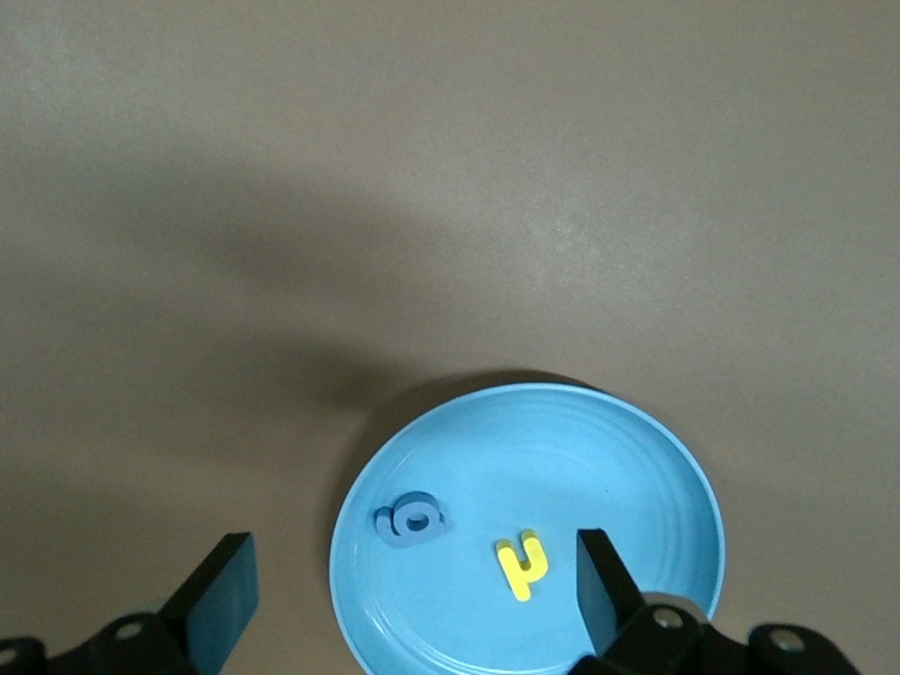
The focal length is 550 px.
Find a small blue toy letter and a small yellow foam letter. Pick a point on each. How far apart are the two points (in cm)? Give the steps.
Small blue toy letter: pixel (414, 521), depth ~ 28.2 cm
Small yellow foam letter: pixel (526, 573), depth ~ 28.3 cm
Difference in the image plane ~ 6.5 cm
Depth difference = 28.3 - 28.2 = 0.1 cm
Distance = sqrt(difference in the image plane**2 + depth difference**2) = sqrt(6.5**2 + 0.1**2) = 6.5 cm
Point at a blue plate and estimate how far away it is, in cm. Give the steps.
Location: (554, 460)
Edges: (335, 529), (722, 529)
Apparent size = 722 - 335 = 387 px
Physical size ~ 18.9 cm
Distance from the camera = focal length * physical size / apparent size = 550 * 18.9 / 387 = 26.9 cm
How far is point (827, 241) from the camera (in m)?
0.268
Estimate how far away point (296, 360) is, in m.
0.269
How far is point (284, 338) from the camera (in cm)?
26.7
